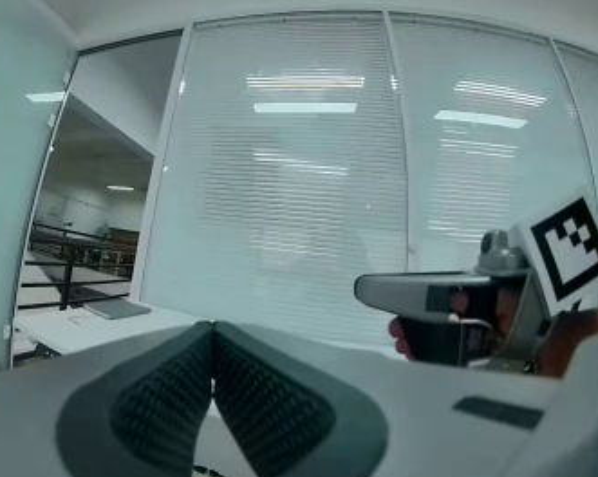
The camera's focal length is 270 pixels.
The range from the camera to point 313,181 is 43 inches.
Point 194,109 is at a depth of 44 inches.
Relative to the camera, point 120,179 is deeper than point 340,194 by 81 inches.
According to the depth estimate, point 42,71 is 36 inches from the camera.
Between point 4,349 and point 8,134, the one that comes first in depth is point 8,134.
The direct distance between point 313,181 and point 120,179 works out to 129 inches.
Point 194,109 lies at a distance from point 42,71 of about 42 inches.
